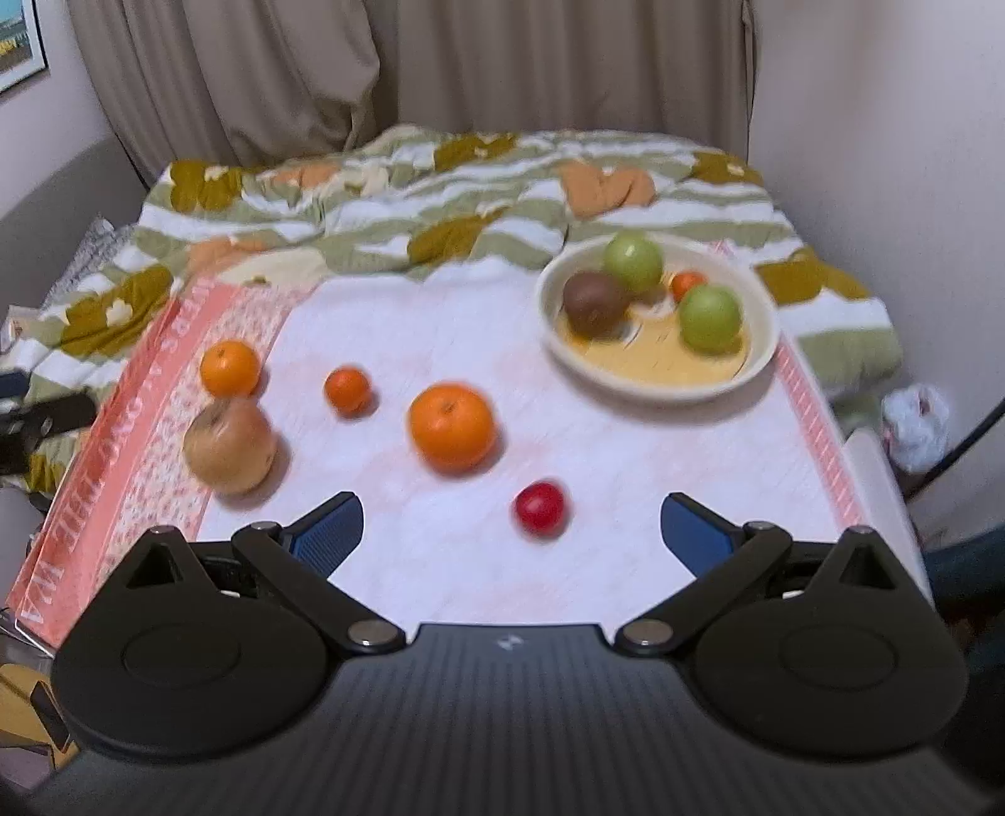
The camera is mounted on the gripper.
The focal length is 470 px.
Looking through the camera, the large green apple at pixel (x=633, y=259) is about three hundred seventy-six millimetres away.
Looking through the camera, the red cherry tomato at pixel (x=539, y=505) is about two hundred sixty-four millimetres away.
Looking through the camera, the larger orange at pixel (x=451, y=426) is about two hundred eighty-seven millimetres away.
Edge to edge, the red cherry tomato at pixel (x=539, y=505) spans thirty millimetres.
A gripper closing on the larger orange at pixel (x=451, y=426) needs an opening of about fifty-three millimetres.
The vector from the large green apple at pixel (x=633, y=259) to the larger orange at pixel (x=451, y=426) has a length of two hundred twelve millimetres.
